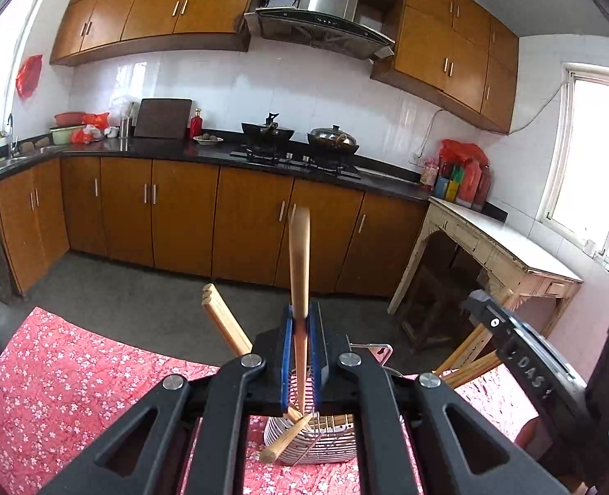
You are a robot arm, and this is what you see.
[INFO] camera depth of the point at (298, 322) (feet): 0.4
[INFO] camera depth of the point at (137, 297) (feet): 3.9
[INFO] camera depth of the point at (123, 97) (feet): 4.2
